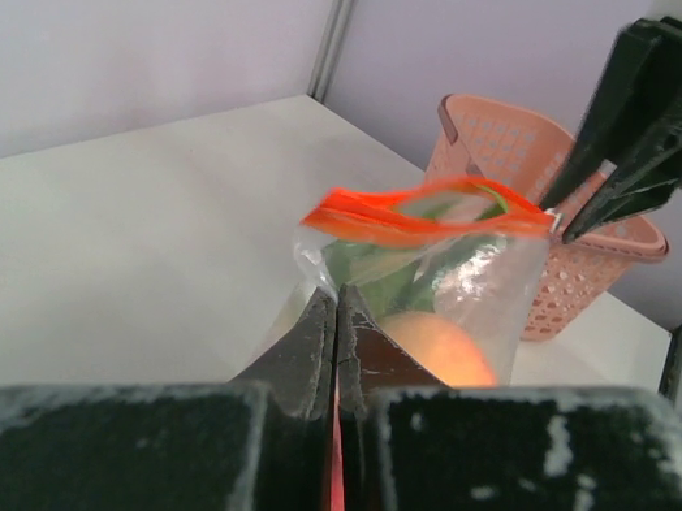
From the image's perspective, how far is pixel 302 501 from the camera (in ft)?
0.192

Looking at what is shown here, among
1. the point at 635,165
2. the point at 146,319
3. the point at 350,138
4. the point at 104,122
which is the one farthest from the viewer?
the point at 350,138

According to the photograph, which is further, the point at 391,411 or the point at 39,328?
the point at 39,328

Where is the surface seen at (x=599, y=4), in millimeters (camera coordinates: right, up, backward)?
(343, 333, -650)

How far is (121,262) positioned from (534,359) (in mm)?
453

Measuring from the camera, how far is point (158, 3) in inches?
23.75

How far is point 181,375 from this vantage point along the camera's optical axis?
0.426 m

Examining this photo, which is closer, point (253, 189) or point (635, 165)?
point (635, 165)

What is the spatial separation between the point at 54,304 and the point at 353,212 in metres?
0.385

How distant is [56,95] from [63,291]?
0.267 metres

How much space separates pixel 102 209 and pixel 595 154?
0.476m

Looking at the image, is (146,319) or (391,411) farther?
(146,319)

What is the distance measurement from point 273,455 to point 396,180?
0.764 meters

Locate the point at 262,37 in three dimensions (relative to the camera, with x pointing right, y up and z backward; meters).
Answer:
(-0.123, 0.341, -0.774)

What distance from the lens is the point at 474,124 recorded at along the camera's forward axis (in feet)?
2.178

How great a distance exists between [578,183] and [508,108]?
1.243 feet

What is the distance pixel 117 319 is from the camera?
1.469 ft

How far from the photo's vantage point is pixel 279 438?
0.043 metres

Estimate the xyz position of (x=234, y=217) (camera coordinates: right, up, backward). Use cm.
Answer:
(-12.5, 4.5, -60.0)

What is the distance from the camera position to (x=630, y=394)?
3.5 cm

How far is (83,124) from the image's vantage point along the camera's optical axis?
62.9 cm

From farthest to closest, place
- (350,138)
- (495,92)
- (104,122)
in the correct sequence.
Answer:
(350,138) → (495,92) → (104,122)

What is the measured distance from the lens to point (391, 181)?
780 millimetres
